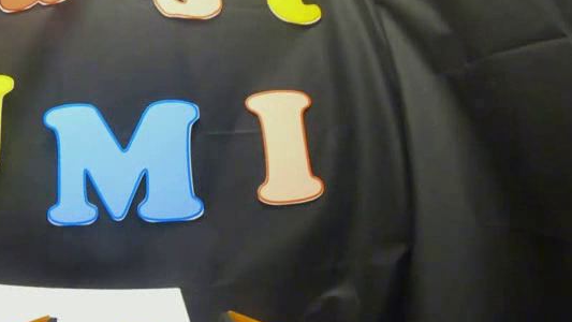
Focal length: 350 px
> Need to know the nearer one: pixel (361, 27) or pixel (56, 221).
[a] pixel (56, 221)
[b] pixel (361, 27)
a
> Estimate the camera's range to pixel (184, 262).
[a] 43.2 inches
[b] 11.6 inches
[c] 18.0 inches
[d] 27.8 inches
d
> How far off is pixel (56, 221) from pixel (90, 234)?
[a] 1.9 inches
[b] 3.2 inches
b
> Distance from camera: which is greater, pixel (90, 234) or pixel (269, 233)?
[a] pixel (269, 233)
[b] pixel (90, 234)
a
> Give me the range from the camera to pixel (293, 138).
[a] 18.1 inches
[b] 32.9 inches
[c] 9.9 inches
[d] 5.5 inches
b
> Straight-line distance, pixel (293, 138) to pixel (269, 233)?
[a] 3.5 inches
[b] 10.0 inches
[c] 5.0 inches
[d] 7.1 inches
b
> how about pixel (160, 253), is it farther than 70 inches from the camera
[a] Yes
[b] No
b
